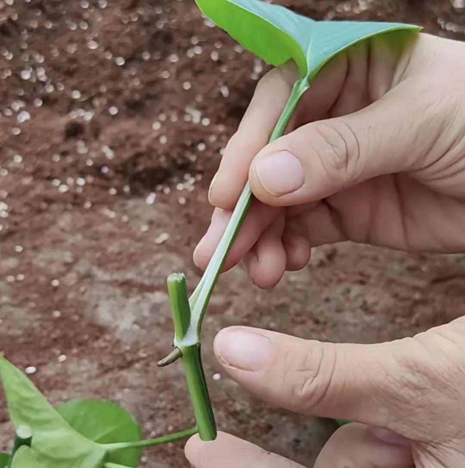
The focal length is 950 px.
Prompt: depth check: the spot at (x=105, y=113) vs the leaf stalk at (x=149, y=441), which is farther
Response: spot at (x=105, y=113)

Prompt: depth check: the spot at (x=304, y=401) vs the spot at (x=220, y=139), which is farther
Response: spot at (x=220, y=139)

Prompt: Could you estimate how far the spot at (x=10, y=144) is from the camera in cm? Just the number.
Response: 42.7

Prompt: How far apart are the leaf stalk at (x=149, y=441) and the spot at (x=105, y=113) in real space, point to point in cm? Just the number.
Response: 18.2

